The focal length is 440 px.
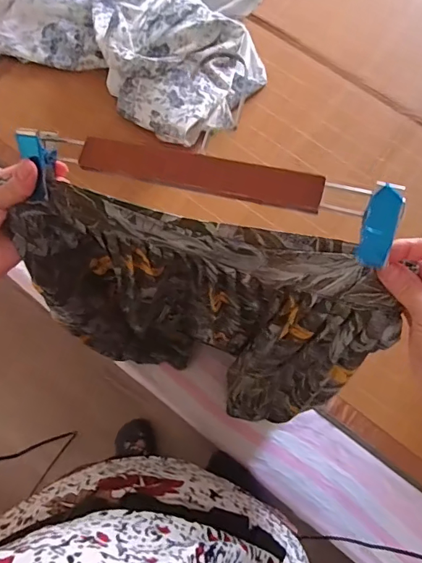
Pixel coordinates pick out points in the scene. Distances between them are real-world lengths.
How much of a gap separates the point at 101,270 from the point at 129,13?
30.82 inches

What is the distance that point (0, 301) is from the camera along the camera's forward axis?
52.84 inches

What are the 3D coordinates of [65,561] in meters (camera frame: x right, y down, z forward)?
(-0.080, 0.154, 0.245)

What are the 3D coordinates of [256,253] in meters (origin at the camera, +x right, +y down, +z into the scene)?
(0.037, -0.023, 0.360)

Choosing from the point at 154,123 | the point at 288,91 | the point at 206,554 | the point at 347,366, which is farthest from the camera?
the point at 288,91

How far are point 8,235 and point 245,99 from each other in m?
0.870

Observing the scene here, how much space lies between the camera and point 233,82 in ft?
3.568

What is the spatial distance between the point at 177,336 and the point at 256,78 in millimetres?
677

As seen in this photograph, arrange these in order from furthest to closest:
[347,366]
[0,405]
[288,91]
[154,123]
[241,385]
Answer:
[0,405], [288,91], [154,123], [241,385], [347,366]

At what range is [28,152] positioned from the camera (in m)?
0.381

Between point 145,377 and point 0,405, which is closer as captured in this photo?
point 145,377

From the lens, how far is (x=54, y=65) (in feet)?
3.679

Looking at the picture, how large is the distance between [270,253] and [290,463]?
26.90 inches

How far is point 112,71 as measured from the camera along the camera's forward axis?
1072 millimetres

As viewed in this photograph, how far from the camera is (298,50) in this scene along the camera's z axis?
3.812 feet

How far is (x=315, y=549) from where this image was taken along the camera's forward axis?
4.157ft

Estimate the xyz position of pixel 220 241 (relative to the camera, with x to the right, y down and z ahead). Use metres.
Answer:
(0.008, -0.033, 0.365)

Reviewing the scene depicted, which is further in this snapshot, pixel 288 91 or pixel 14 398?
pixel 14 398

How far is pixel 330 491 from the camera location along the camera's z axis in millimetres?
886

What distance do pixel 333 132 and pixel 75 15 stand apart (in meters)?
0.728

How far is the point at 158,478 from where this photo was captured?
1.357 ft

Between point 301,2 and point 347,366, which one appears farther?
point 301,2

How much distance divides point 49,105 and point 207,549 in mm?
1121
